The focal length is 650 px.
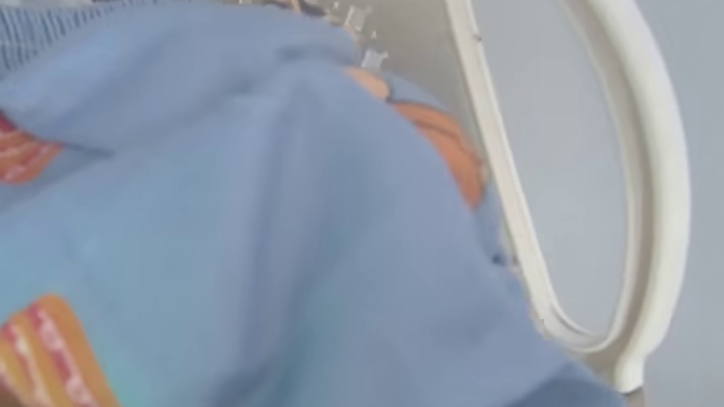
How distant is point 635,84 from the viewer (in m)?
0.113

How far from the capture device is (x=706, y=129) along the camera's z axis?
0.366 metres

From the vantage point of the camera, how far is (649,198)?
120mm

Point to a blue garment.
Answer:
(208, 255)

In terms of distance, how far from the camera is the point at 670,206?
0.387 ft

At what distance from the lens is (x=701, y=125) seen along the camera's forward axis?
36.4 cm

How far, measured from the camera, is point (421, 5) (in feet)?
0.464
